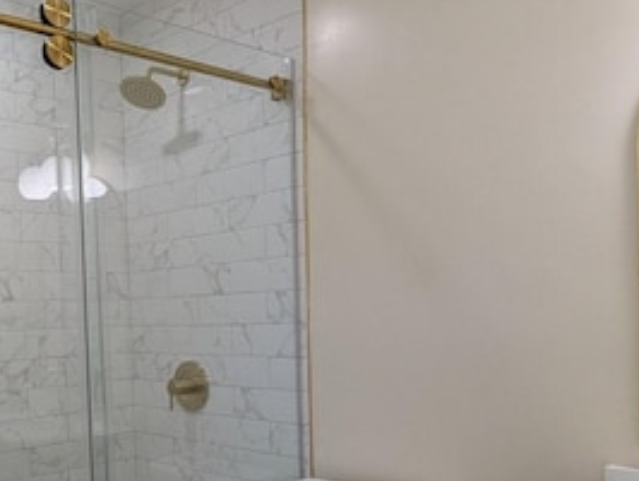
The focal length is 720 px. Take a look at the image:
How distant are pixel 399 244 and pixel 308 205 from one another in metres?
0.34

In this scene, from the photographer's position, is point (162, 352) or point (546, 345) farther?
point (162, 352)

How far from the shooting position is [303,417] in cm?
224

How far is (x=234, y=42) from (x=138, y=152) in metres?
0.49

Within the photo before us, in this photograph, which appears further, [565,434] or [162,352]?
[162,352]

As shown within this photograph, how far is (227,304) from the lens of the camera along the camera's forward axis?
2.36 metres

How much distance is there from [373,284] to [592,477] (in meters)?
0.72

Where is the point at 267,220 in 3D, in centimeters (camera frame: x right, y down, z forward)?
(-18, -6, 236)

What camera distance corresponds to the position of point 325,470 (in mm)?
2182

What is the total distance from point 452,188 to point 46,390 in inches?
52.1

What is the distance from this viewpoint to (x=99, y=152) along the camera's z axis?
7.02 ft

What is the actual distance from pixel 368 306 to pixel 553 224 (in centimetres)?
52

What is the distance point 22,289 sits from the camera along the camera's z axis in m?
2.20

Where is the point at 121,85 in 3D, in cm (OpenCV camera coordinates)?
(-61, -47, 219)

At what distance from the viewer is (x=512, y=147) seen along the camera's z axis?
196 centimetres

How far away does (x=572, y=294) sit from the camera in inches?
72.9

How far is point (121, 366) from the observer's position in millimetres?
2150

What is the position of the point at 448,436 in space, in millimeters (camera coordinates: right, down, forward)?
(323, 519, 1974)

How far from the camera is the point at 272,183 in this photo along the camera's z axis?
2.37m

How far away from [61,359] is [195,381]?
17.8 inches
